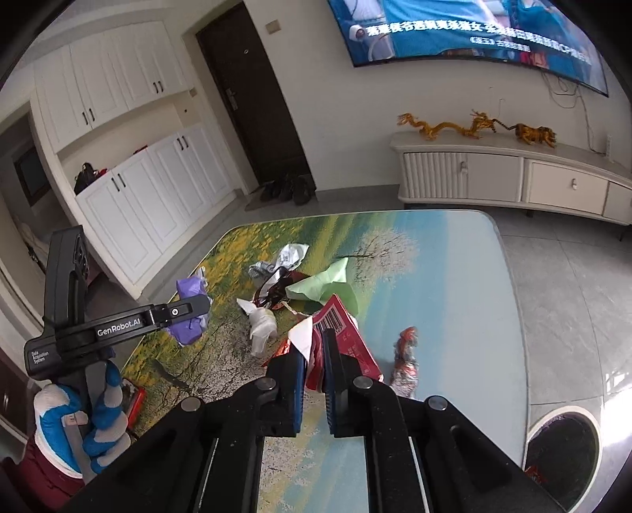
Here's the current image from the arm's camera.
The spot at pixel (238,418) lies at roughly 6.1 cm from the camera.
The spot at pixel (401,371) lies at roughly 19.2 cm from the camera.
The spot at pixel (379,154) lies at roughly 121.7 cm from the camera.
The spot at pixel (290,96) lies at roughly 115.9 cm from the camera.
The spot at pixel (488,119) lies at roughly 73.8 cm from the camera.
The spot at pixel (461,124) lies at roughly 87.1 cm from the camera.
